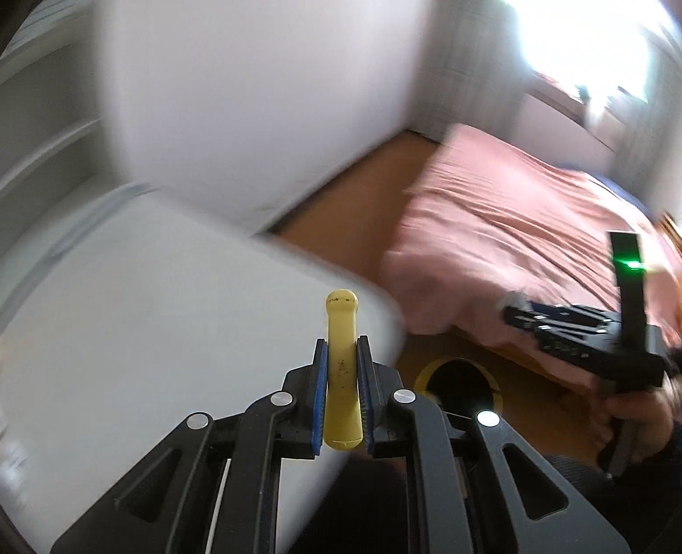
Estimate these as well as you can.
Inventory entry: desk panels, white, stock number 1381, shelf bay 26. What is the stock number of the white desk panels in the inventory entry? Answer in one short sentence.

The stock number is 1381.

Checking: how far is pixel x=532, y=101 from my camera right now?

Roughly 1.692 m

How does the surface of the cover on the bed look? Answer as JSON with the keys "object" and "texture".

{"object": "bed cover", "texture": "wrinkled"}

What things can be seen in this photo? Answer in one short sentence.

There is a yellow stick in a black gripper, a white desk, shelves, a bed, curtains by a bright window, and a hand holding another black gripper.

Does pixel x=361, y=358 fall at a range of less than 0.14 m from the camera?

Yes

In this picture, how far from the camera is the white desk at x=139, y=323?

Roughly 0.185 m

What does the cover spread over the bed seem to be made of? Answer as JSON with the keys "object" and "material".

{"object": "bed cover", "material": "fabric"}

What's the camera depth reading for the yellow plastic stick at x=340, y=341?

Roughly 0.124 m

